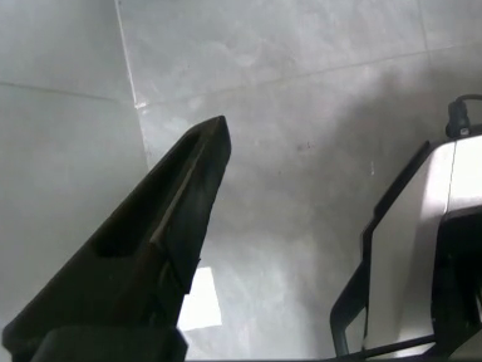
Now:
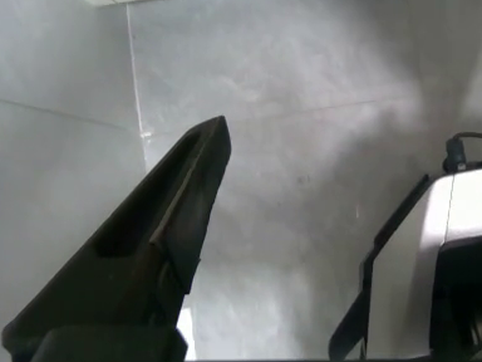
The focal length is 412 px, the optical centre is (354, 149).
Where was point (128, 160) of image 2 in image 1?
[123, 133]
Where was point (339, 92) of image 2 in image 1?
[337, 53]
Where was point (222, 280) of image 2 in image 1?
[227, 250]
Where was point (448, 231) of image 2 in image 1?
[451, 201]
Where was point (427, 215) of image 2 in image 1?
[428, 184]
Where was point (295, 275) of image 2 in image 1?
[299, 243]
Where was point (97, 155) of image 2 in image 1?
[88, 129]
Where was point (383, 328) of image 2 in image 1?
[383, 300]
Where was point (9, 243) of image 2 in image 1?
[0, 225]
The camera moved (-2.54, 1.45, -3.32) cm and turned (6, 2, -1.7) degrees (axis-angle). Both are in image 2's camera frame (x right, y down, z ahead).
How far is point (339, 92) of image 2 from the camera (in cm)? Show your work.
Match in image 1: (337, 53)
Lens distortion: small
Corrected for the turn = (337, 53) rotated by (-6, -2, 1.7) degrees = (325, 97)
Shift in x = 325 - 339 = -14 px
Pixels from centre = 325 - 354 = -29 px
Depth = (focal length · move right - pixels from centre · move ahead) / shift = (412 · (-2.54) - (-29) · (-3.32)) / (-14) = (-1046.48 - 96.28) / (-14) = -1142.76 / (-14) = 81.6 cm
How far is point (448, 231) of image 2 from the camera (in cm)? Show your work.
Match in image 1: (451, 201)
Lens distortion: small
Corrected for the turn = (451, 201) rotated by (-6, -2, 1.7) degrees = (435, 248)
Shift in y = 248 - 231 = 17 px
Pixels from centre = 248 - 149 = 99 px
Depth = (focal length · move down - pixels from centre · move ahead) / shift = (412 · 1.45 - 99 · (-3.32)) / 17 = (597.4 - (-328.68)) / 17 = 926.08 / 17 = 54.5 cm
